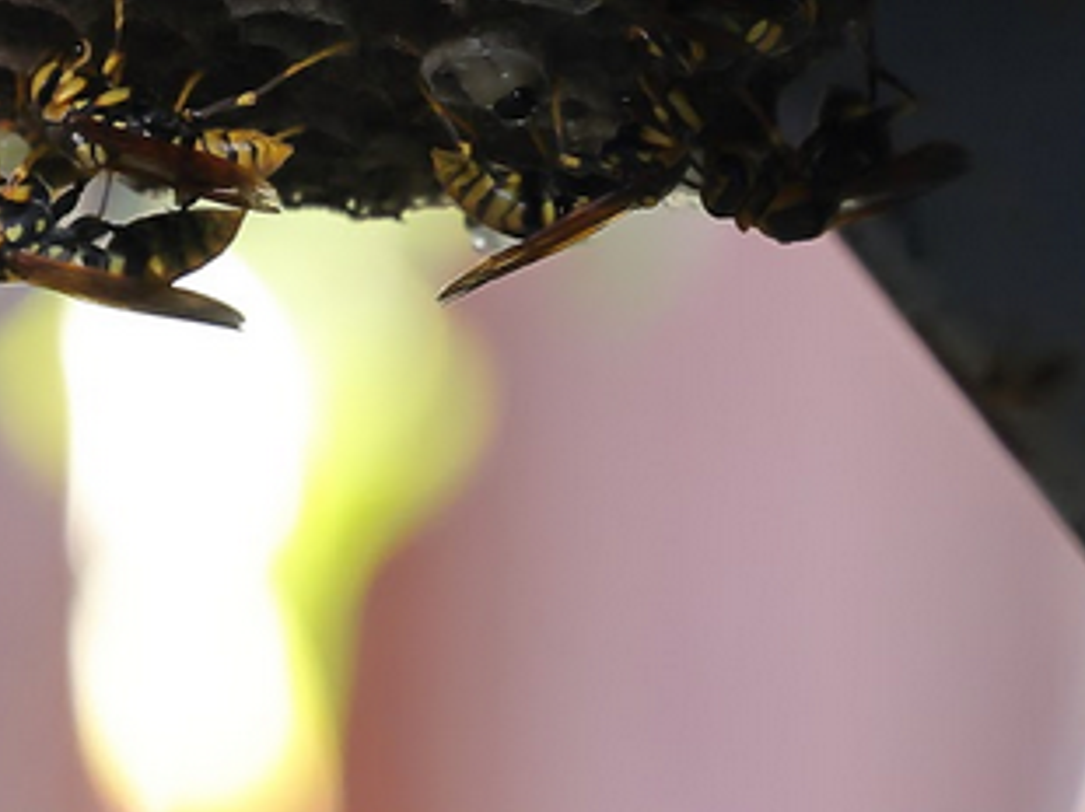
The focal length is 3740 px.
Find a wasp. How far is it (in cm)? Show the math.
Position in the image: (148, 131)
Edge pixels: (19, 92), (292, 159)
Size in pixels = √((292 - 19)² + (159 - 92)²) = 281 px
Physical size ≈ 1.7 cm
Distance = focal length × physical size / size in pixels = 3740 × 1.7 / 281 = 22.6 cm
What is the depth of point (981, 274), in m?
0.24
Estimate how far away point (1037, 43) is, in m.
0.24
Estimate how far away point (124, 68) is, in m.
0.23
